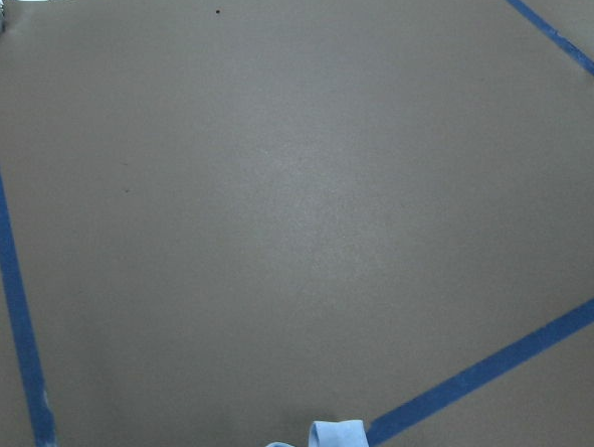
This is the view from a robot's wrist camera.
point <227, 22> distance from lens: 37 cm
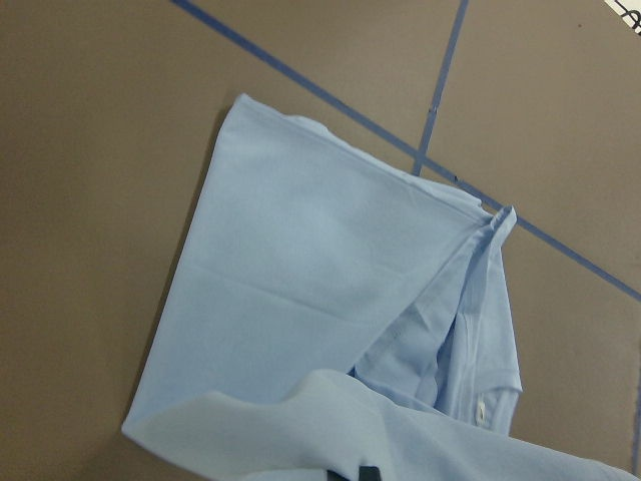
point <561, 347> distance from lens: 53 cm
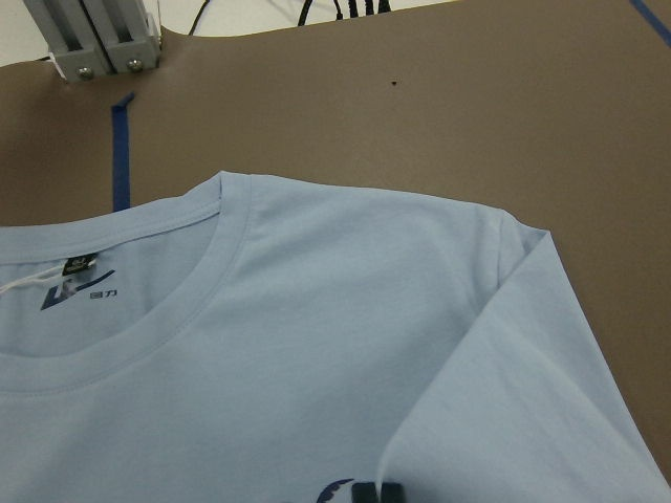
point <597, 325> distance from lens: 25 cm
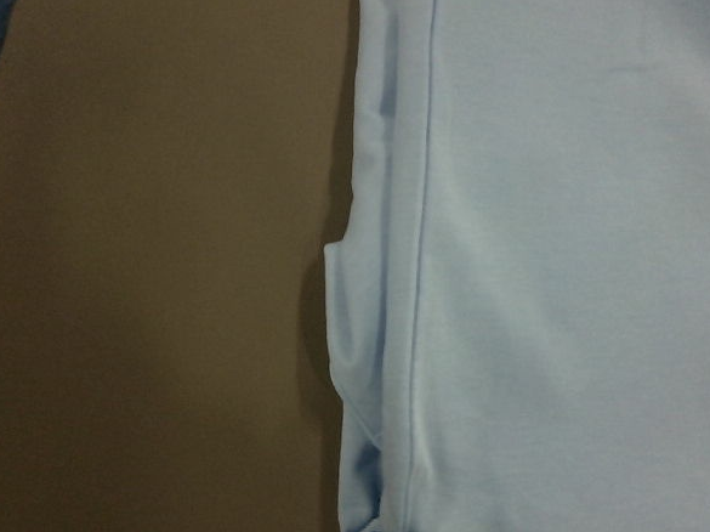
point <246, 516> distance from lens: 16 cm
